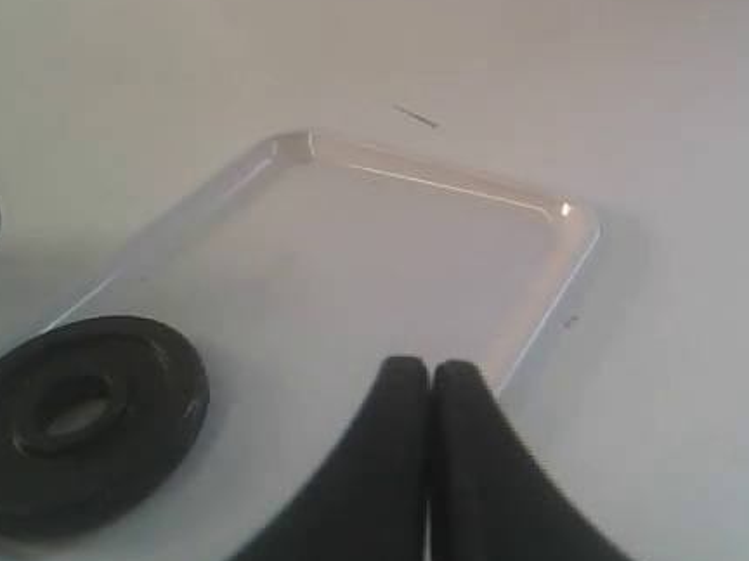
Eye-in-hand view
**How far away along the pointing direction is the black plate at 71,423 from the gripper fingertips? Use centimeters.**
17.5

**Approach-axis distance from fingertips to the white tray at 449,198, please. Use centimeters.**
29.0

**How far to the side of the end effector does the white tray at 449,198 lie? Use centimeters. Count right as positive.**
+1.4

**Determine the left-right offset of the black plate at 71,423 from the fingertips. Use centimeters. Count right as positive.**
-13.3

**Determine the vertical component, in the gripper camera image, of the black plate at 71,423's offset from the gripper's pointing line. Use centimeters. Positive means down.**
+12.7

